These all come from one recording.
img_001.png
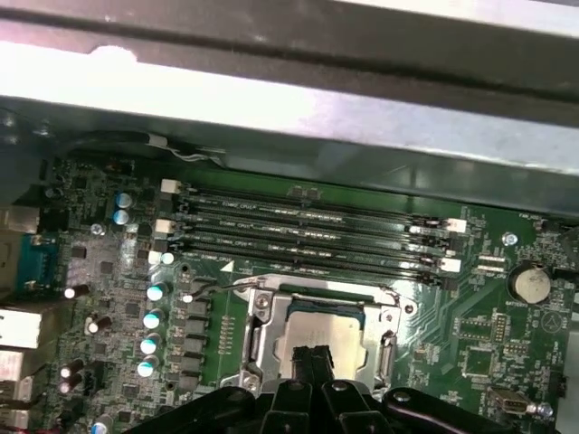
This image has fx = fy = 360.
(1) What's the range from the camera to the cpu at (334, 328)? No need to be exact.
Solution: 19 centimetres
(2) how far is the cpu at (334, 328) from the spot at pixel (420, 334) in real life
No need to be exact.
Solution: 5 centimetres
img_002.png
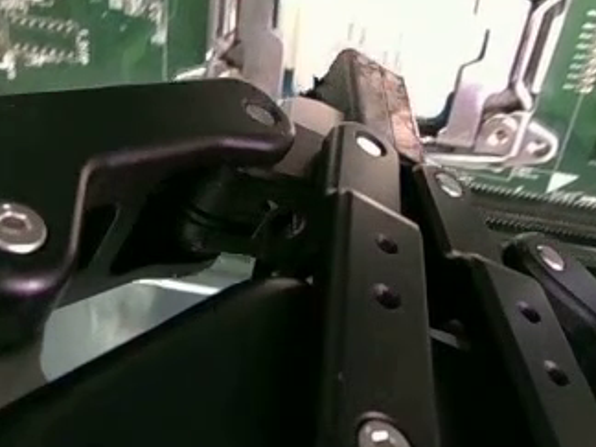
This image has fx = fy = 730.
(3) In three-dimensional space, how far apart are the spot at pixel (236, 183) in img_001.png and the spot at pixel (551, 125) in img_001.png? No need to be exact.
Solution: 16 centimetres
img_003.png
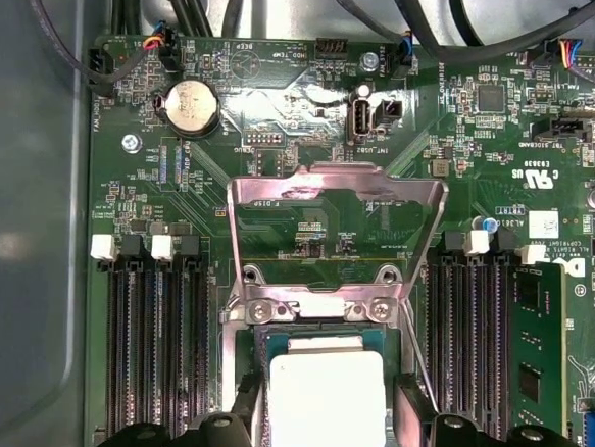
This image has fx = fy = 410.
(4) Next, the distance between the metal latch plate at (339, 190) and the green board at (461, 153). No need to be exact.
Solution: 5 centimetres
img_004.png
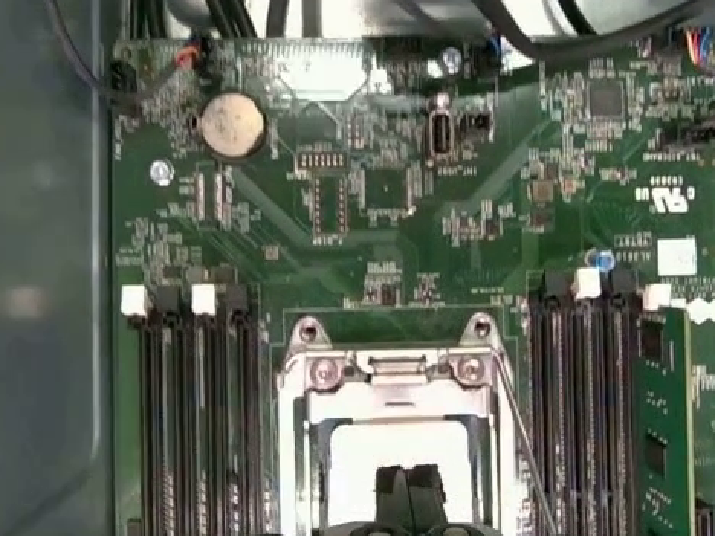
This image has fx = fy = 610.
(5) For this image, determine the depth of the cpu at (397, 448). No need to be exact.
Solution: 19 centimetres
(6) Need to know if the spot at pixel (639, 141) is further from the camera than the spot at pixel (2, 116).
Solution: Yes
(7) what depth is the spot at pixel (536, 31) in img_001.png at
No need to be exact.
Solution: 5 centimetres
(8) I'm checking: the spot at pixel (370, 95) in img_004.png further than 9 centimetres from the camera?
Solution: Yes
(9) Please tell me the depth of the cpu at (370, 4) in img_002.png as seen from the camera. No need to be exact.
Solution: 17 centimetres
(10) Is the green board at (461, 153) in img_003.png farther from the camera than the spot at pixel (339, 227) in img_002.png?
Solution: Yes
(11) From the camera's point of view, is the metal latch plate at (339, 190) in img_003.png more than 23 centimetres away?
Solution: No
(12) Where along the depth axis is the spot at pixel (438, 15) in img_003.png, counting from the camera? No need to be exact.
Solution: 18 centimetres
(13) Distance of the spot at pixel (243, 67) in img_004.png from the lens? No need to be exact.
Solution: 20 centimetres
